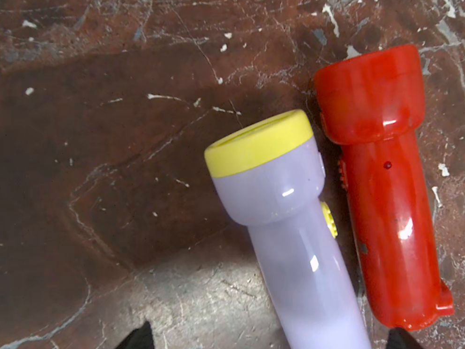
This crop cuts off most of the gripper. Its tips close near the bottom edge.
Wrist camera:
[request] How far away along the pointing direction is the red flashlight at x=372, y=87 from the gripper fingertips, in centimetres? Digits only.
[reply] 6.1
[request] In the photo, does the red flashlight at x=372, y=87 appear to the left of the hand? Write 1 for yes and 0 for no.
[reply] 0
